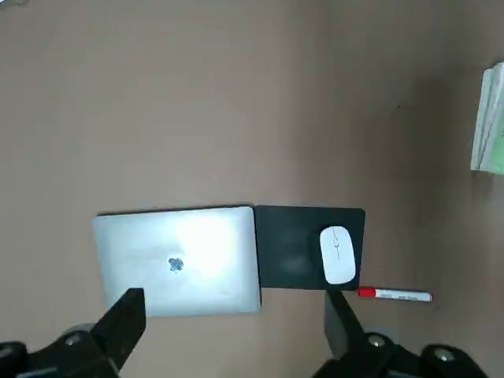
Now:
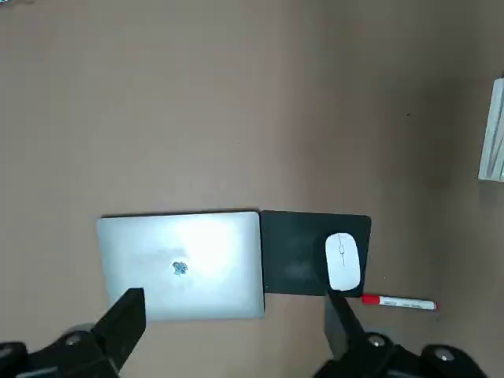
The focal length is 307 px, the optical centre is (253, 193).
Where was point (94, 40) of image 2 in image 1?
[88, 41]
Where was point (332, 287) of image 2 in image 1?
[328, 281]
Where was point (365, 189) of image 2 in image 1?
[358, 182]
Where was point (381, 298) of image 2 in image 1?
[377, 290]
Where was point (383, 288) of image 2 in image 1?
[379, 281]
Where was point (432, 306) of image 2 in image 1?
[428, 298]
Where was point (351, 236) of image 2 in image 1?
[345, 229]
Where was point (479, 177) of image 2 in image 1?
[471, 168]
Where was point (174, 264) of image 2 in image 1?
[170, 260]
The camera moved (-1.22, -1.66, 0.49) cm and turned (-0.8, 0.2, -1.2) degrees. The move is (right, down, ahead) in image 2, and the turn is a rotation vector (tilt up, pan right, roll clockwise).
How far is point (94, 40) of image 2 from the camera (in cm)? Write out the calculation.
Match in image 1: (88, 41)
Lens distortion: small
Corrected for the turn = (88, 41) rotated by (0.8, -0.2, 1.2) degrees = (89, 32)
Parallax in y = 32 - 40 = -8 px, too small to triangulate
Depth by eye ≈ 52.4 cm
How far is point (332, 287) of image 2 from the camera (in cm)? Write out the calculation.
Match in image 1: (328, 281)
Lens distortion: small
Corrected for the turn = (328, 281) rotated by (0.8, -0.2, 1.2) degrees = (325, 278)
Parallax in y = 278 - 287 = -9 px, too small to triangulate
Depth by eye ≈ 56.3 cm
